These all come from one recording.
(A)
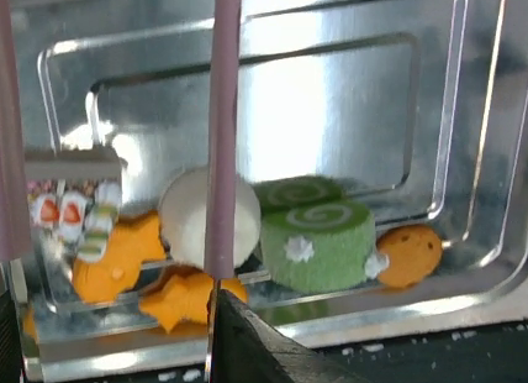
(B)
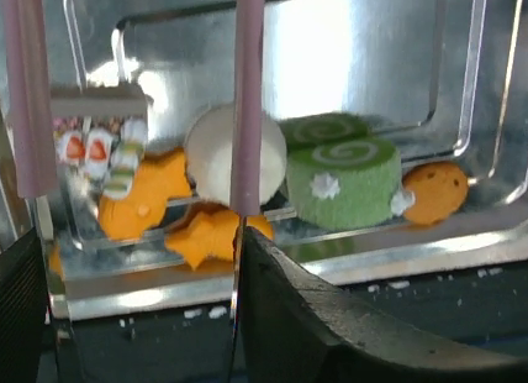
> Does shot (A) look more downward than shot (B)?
No.
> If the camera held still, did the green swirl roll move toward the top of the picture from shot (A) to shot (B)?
Yes.
